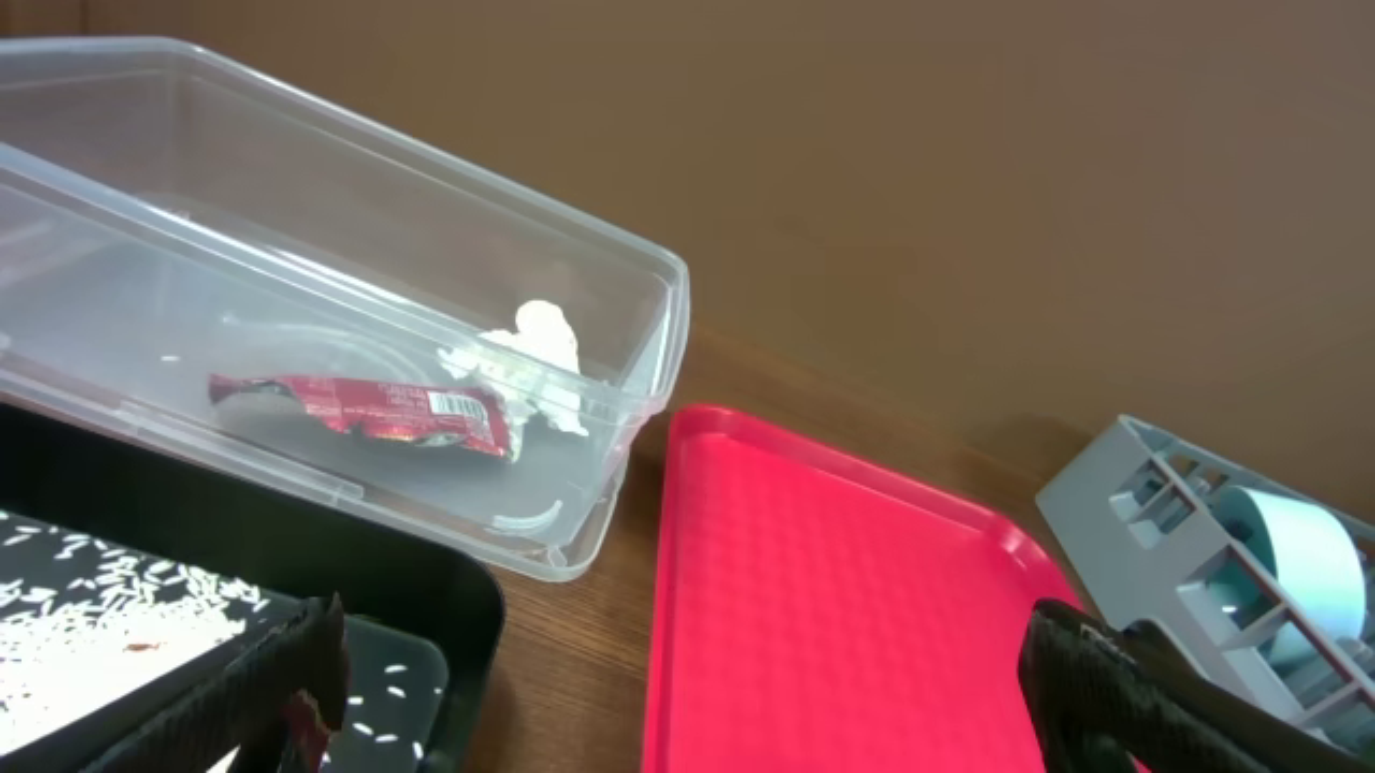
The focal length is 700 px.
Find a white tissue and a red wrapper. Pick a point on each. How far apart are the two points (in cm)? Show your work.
White tissue: at (555, 398), depth ≈ 27.2 cm
Red wrapper: at (351, 404), depth ≈ 30.9 cm
Offset in the image plane ≈ 9.8 cm
Depth offset = 30.9 - 27.2 = 3.7 cm
Total distance = √(offset in the image plane² + depth offset²) = √(9.8² + 3.7²) = 10.5 cm
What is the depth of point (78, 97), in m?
0.35
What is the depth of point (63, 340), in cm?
27.4
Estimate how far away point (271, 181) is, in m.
0.42
